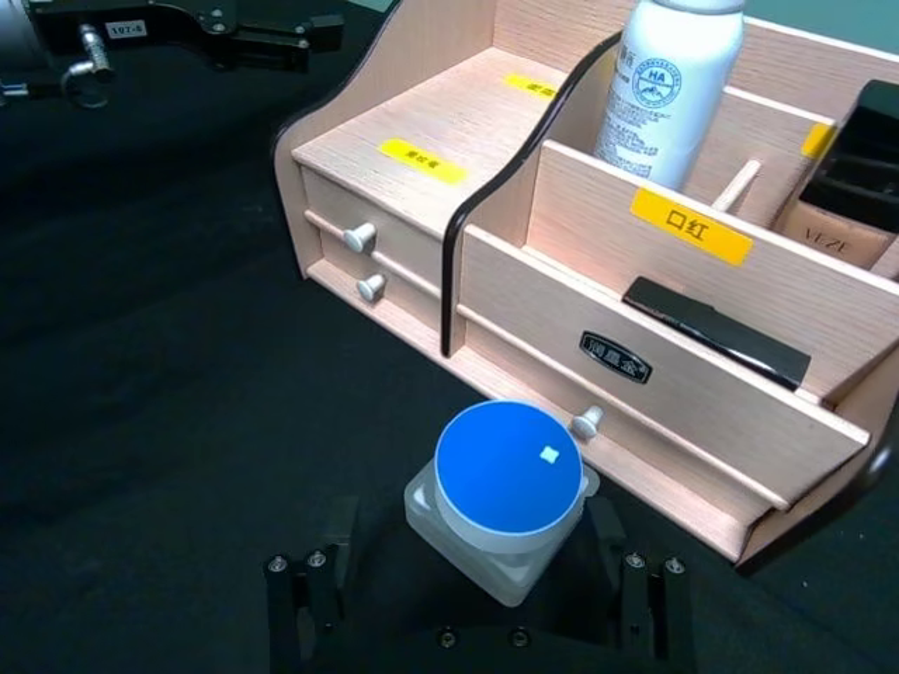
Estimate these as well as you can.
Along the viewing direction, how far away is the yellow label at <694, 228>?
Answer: Approximately 22.2cm
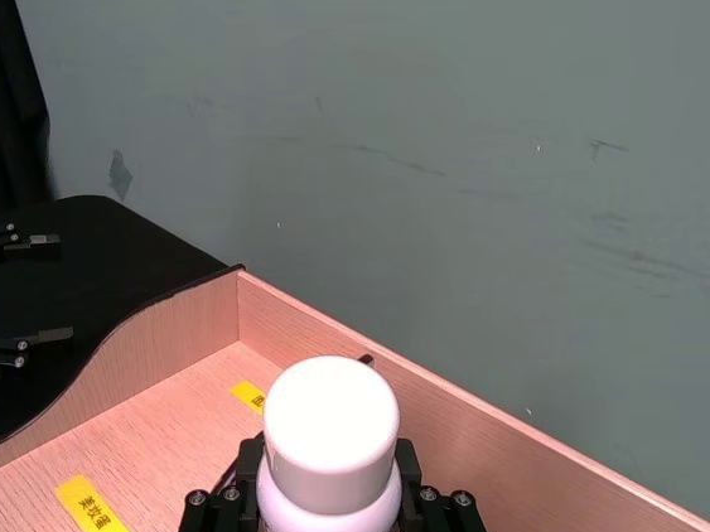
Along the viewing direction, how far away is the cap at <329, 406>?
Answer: Approximately 12.3cm
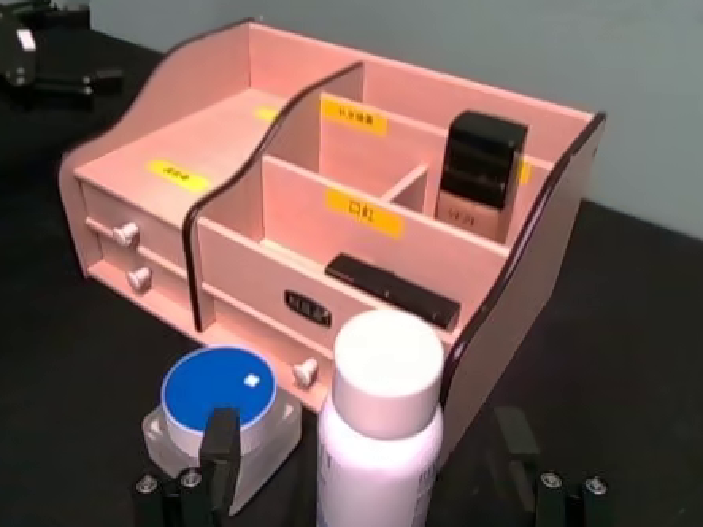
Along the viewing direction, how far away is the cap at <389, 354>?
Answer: Approximately 19.6cm
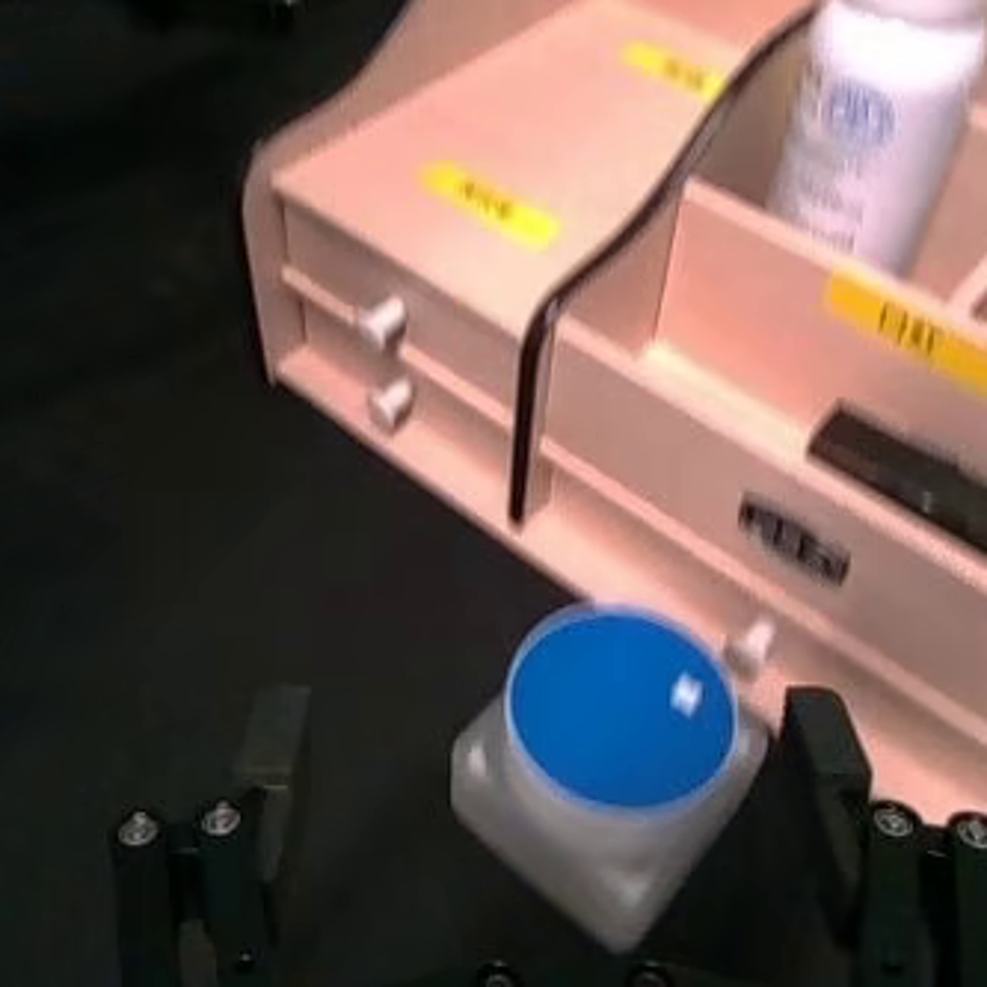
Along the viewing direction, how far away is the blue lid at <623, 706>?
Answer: Approximately 26.6cm
